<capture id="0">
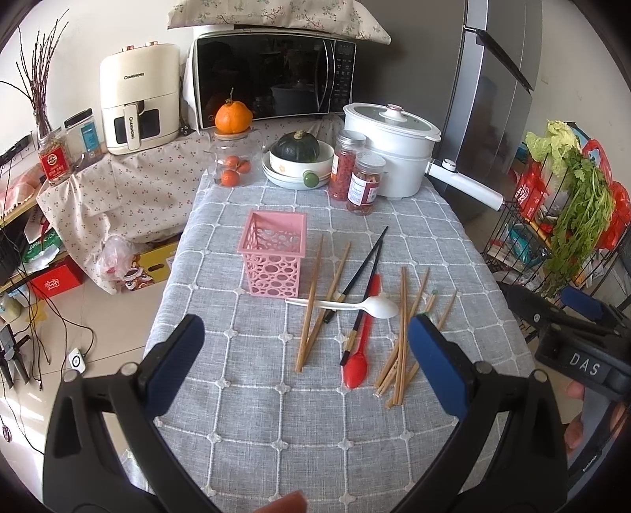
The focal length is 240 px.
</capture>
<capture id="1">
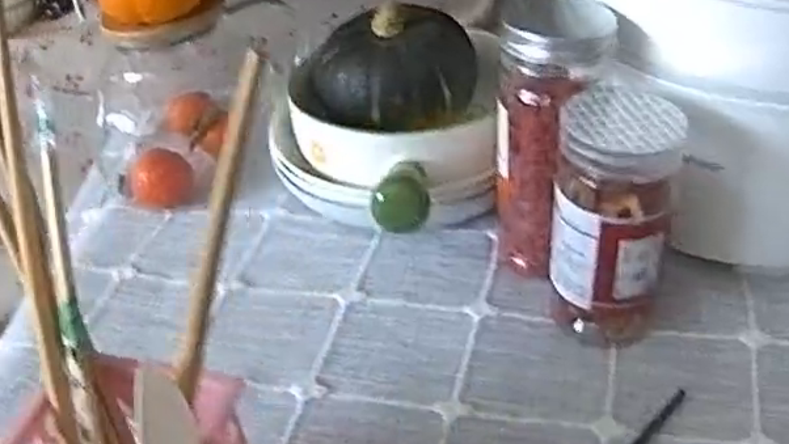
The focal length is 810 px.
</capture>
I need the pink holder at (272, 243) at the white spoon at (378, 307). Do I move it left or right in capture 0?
right
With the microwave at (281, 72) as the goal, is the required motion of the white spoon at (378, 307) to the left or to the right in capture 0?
left
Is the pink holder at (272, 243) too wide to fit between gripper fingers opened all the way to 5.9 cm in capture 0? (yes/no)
yes
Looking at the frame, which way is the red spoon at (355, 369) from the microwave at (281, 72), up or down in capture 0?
down
